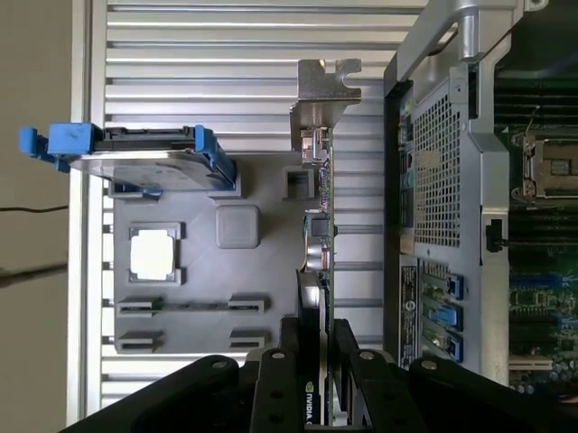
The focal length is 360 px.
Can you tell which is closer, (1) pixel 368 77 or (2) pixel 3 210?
(1) pixel 368 77

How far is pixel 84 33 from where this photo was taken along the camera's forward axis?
1.254 feet

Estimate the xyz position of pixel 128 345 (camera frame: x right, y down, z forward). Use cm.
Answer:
(-16.0, 12.5, 35.2)

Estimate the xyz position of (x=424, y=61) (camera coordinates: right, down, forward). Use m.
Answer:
(0.114, -0.135, 0.301)

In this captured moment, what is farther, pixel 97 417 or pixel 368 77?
pixel 368 77

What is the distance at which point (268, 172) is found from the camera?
37.4 cm

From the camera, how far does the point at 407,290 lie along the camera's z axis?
0.360 m

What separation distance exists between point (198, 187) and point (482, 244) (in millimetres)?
249

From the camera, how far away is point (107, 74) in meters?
0.382

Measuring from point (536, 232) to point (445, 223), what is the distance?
6.79 inches

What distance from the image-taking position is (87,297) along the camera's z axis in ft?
1.244

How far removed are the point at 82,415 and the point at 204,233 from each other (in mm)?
238

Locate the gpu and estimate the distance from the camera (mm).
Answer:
(319,234), 164 mm

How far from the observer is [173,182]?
318 millimetres

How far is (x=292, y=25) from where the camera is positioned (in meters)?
0.384

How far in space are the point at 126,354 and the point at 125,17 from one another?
363 mm

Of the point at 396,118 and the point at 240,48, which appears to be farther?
the point at 240,48

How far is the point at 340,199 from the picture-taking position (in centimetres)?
38.1
